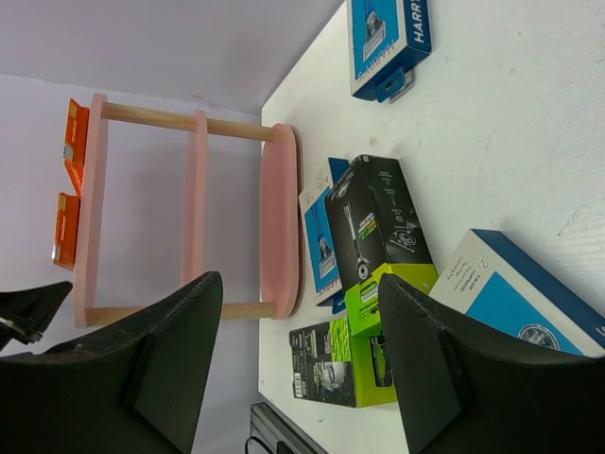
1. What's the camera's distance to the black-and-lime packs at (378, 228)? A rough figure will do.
I'd estimate 38 centimetres.
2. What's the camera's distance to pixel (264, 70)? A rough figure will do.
I'd estimate 81 centimetres.
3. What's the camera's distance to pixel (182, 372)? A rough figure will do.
I'd estimate 10 centimetres.
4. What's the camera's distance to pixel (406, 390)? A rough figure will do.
I'd estimate 11 centimetres.
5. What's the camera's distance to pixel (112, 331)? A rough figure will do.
I'd estimate 9 centimetres.
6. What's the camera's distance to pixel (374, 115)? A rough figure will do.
I'd estimate 49 centimetres.
